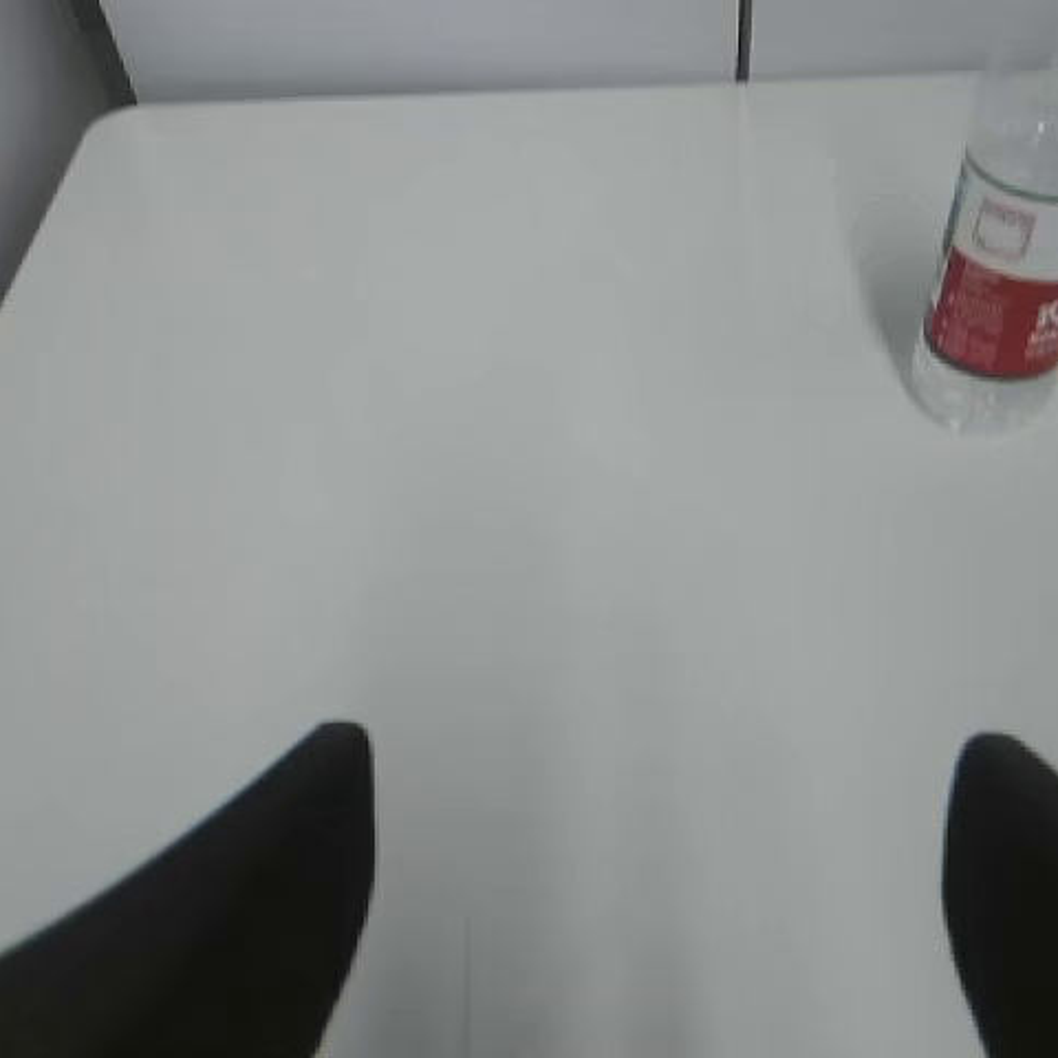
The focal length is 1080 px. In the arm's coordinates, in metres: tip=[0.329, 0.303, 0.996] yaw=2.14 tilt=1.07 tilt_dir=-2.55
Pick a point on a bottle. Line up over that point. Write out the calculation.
Bottle: at (1023, 263)
Spot straight below the gripper: below the picture
Offset right in the picture ≈ 0.131 m
Offset up in the picture ≈ 0.281 m
Picture right, in the arm's axes = (cos(yaw), sin(yaw)) = (cos(2.14), sin(2.14)) = (-0.539, 0.842)
Picture up, in the arm's axes = (-sin(yaw), cos(yaw)) = (-0.842, -0.539)
Move = offset right × picture right + offset up × picture up = 0.131 × (-0.539, 0.842) + 0.281 × (-0.842, -0.539) = (-0.307, -0.041) m
Target = tip + move = (0.329, 0.303) + (-0.307, -0.041) = (0.022, 0.262) m
Length of the move = √((-0.307)² + (-0.041)²) = 0.310 m
Lined up before the move (within 0.02 m)? 0.310 ≥ 0.02, so no
